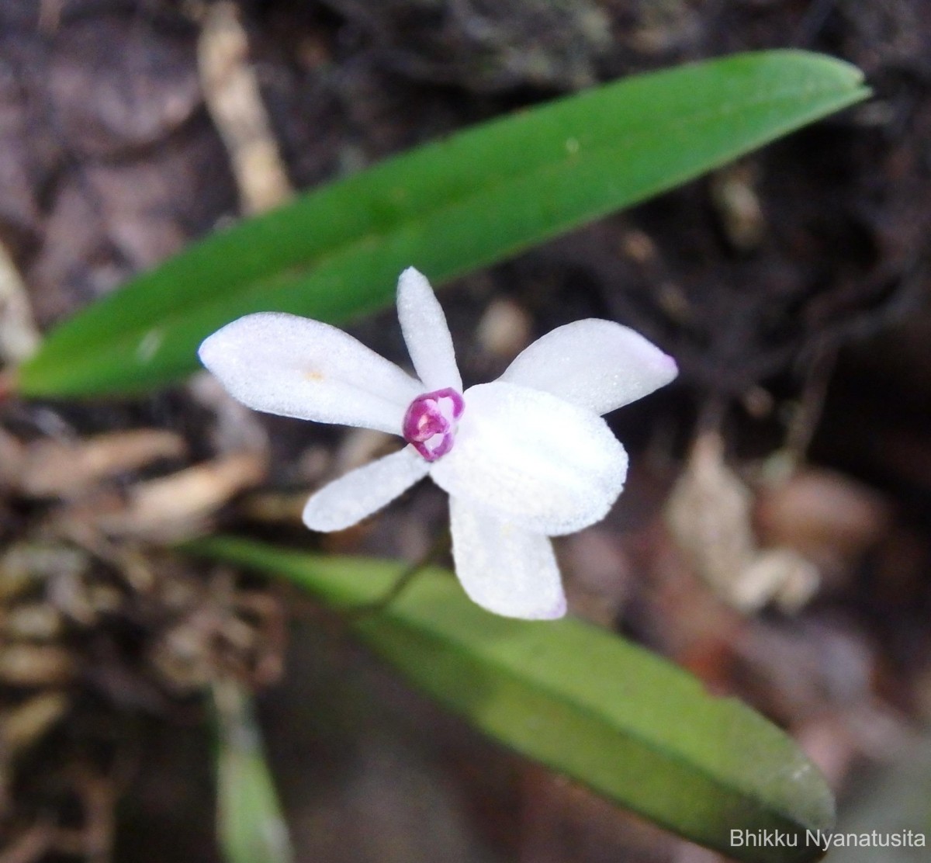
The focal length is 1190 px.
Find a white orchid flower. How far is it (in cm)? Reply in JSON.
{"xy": [456, 431], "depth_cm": 3.3}
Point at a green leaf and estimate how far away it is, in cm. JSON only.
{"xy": [439, 213], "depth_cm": 4.5}
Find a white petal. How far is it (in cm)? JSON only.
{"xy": [308, 372], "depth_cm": 3.2}
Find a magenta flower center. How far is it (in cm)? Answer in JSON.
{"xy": [433, 423], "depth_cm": 3.3}
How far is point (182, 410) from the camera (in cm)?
5.7
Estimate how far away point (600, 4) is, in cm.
5.6
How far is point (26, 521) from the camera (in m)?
0.054
